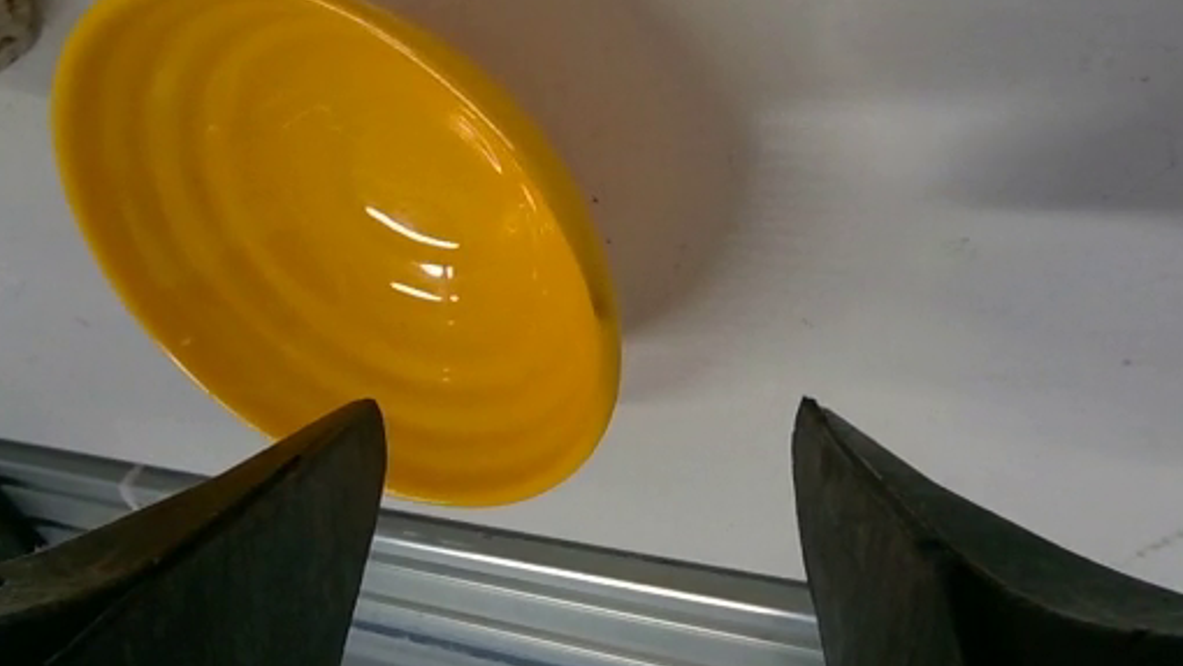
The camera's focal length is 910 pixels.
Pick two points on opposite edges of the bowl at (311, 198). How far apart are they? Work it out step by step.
Physical size ≈ 12.0 cm
Edge pixels: (74, 29), (605, 427)
Size in pixels = sqrt((605 - 74)^2 + (427 - 29)^2) = 664 px
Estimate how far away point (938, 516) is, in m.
0.10
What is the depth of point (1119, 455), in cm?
19.8
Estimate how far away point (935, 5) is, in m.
0.15
